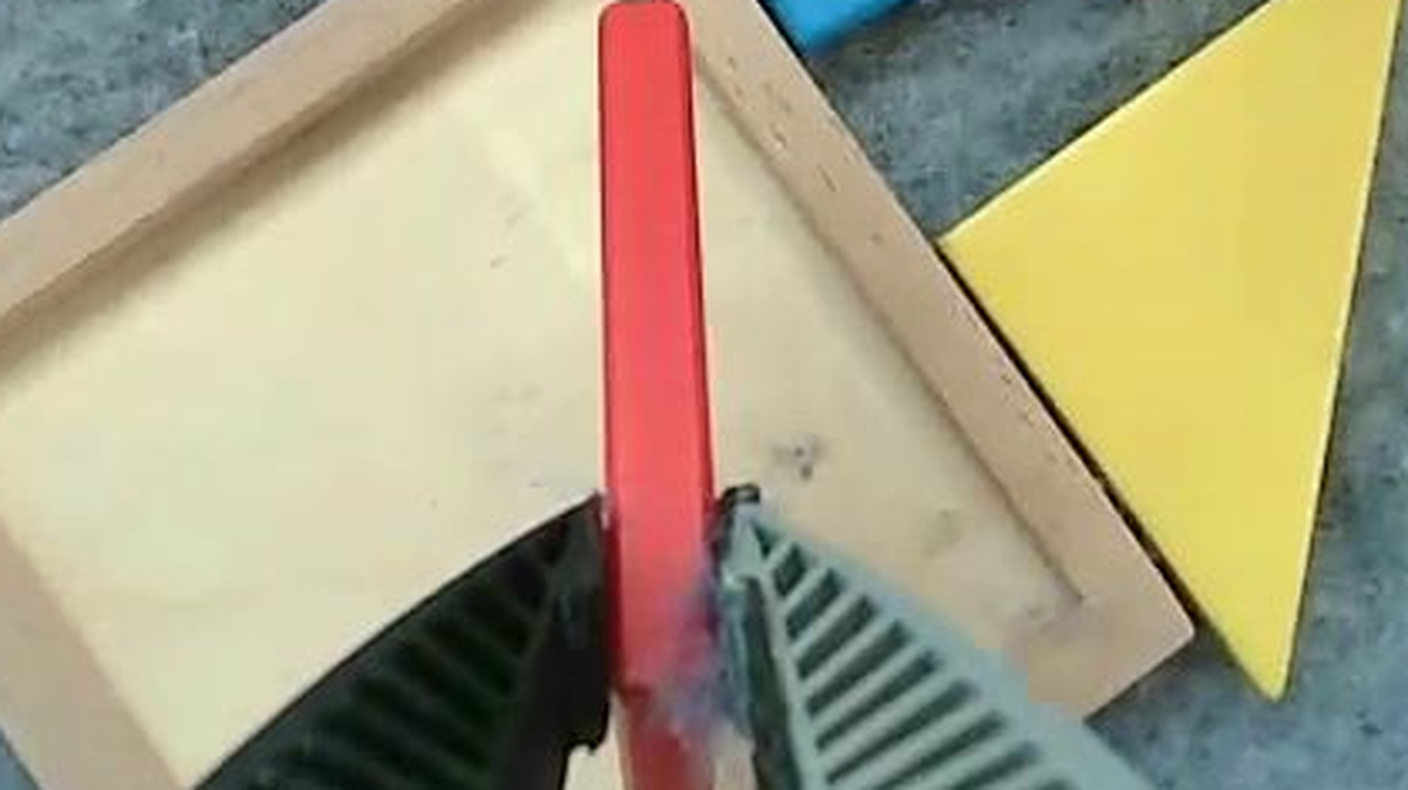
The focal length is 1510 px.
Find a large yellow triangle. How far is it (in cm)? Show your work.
Pixel: (1164, 273)
Edges: (949, 237), (1350, 305)
Apparent size = √((1350 - 949)² + (305 - 237)²) = 407 px
Physical size ≈ 4.8 cm
Distance from the camera = focal length · physical size / apparent size = 1510 · 4.8 / 407 = 17.8 cm
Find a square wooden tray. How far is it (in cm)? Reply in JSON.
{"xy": [270, 368], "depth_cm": 18.2}
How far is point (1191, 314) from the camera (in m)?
0.180
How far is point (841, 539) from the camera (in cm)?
18.4
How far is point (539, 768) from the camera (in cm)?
10.8
